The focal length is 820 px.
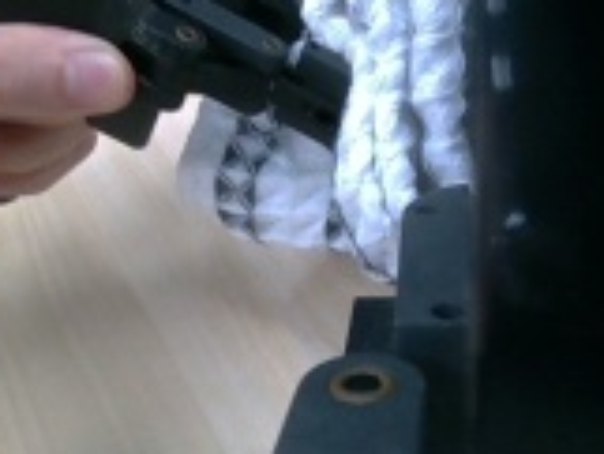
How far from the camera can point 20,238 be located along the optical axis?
34.5 centimetres

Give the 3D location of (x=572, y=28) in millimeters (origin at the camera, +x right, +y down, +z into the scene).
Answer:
(15, -11, 43)

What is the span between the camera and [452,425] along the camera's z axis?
0.260 ft

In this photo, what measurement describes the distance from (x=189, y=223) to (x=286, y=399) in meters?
0.093

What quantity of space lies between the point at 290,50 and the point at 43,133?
78 millimetres

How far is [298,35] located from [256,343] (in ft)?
0.332

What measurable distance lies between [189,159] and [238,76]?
40 millimetres

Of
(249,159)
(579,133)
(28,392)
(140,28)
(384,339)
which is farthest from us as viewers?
(28,392)

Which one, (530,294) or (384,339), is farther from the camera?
(384,339)

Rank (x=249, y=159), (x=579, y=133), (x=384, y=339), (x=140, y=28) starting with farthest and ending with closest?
(x=249, y=159)
(x=140, y=28)
(x=384, y=339)
(x=579, y=133)

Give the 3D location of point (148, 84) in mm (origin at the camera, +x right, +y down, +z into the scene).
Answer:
(-35, -34, 202)

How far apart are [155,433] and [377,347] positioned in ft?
0.613

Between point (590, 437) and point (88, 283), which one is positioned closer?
point (590, 437)

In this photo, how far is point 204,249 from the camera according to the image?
0.308 m

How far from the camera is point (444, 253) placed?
9.8cm

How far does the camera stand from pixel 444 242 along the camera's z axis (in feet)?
0.336

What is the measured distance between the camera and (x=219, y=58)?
20.3 centimetres

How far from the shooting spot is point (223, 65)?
0.661ft

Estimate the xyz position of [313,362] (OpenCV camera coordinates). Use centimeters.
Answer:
(0.5, 4.2, 26.1)

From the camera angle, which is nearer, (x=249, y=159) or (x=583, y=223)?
(x=583, y=223)

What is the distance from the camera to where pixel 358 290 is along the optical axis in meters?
0.273

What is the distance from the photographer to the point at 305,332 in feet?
0.882

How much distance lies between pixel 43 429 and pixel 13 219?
10.7 centimetres
